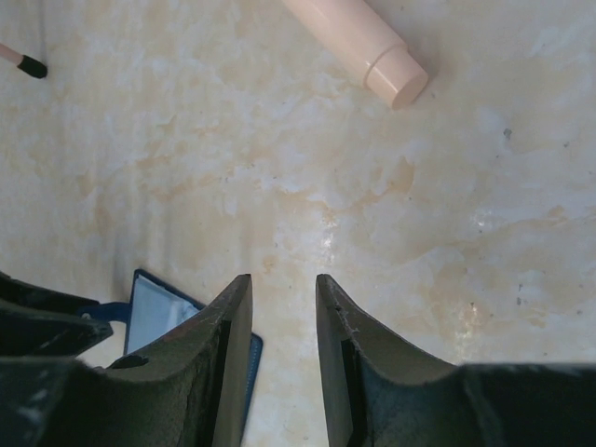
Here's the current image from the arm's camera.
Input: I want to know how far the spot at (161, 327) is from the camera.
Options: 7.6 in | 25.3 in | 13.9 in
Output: 13.9 in
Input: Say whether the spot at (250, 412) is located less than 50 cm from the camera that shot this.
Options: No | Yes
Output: Yes
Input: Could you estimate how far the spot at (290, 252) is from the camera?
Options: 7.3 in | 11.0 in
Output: 11.0 in
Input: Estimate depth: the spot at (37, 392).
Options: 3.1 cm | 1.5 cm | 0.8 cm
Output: 3.1 cm
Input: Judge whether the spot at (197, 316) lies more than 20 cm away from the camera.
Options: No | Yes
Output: No
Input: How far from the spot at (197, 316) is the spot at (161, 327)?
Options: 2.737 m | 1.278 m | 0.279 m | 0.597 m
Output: 0.279 m
